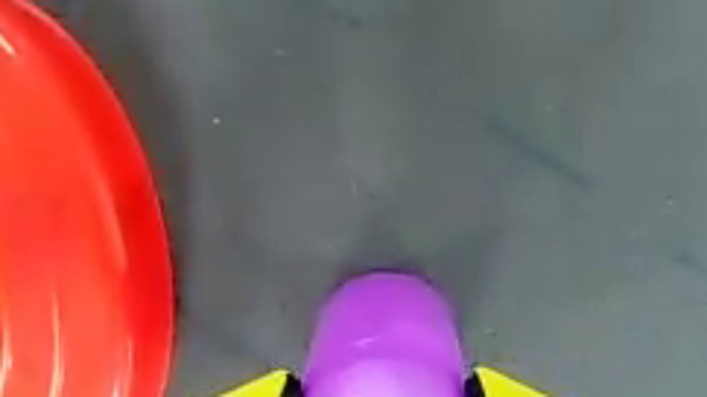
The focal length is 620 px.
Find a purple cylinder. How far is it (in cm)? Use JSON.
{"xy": [384, 378], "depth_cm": 9.3}
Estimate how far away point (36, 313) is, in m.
0.126
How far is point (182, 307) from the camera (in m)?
0.148
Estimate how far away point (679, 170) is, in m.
0.153
